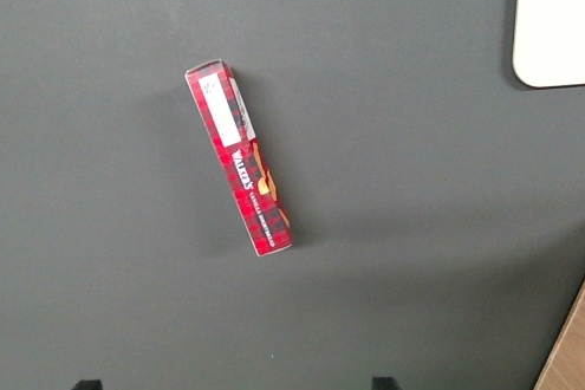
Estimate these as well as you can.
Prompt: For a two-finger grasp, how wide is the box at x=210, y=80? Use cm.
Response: around 4.4 cm

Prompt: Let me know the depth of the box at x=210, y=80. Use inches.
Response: around 18.5 in

